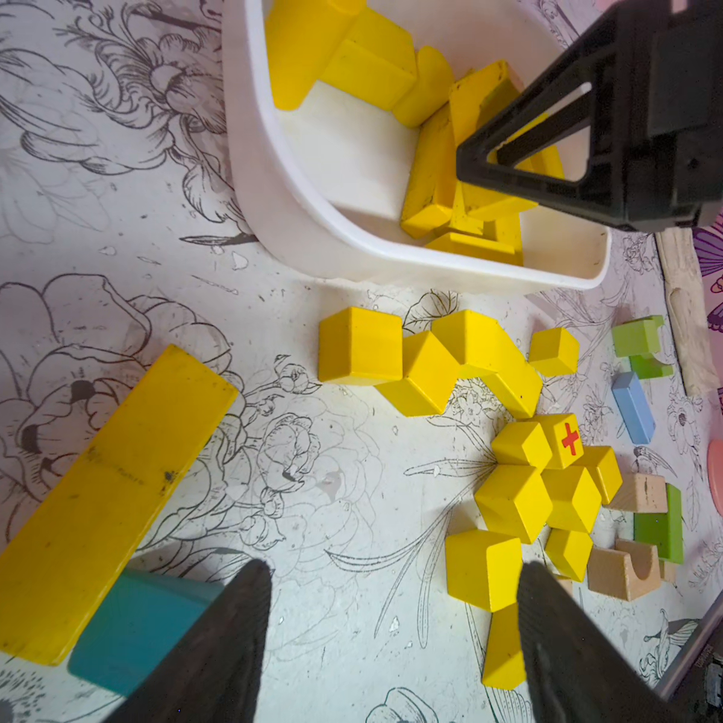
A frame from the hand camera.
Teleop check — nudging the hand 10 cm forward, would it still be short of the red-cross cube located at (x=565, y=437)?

Yes

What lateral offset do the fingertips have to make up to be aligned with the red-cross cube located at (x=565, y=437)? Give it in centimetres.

11.2 cm to the right

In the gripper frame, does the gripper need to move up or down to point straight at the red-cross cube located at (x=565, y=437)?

Down

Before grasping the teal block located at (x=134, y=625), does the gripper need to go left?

Yes

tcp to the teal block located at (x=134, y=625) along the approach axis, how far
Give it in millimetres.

19 mm

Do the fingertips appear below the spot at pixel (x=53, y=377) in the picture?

Yes

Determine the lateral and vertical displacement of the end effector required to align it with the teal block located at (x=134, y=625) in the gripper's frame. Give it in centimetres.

8.6 cm to the left, then 4.6 cm down

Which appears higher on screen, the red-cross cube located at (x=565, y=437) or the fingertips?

The red-cross cube located at (x=565, y=437)

